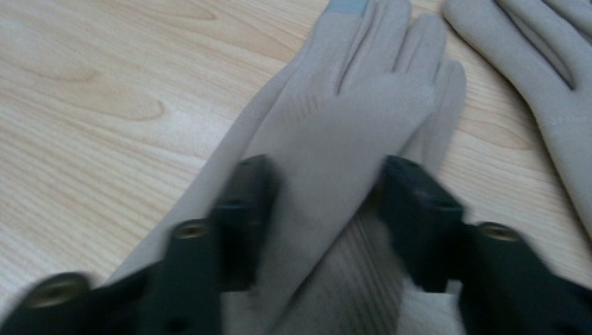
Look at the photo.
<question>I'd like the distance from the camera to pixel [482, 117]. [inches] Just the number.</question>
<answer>5.2</answer>
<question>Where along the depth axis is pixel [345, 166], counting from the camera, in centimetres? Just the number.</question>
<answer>9.5</answer>
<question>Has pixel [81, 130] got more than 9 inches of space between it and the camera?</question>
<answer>no</answer>
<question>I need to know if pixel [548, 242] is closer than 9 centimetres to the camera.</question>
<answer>no</answer>
